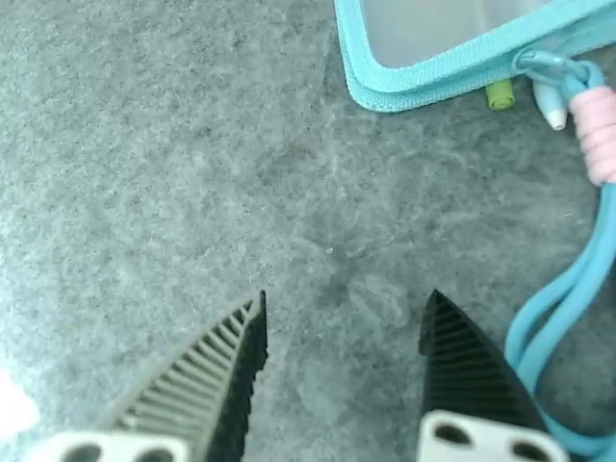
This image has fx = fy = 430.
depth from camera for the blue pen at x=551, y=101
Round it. 6 inches.
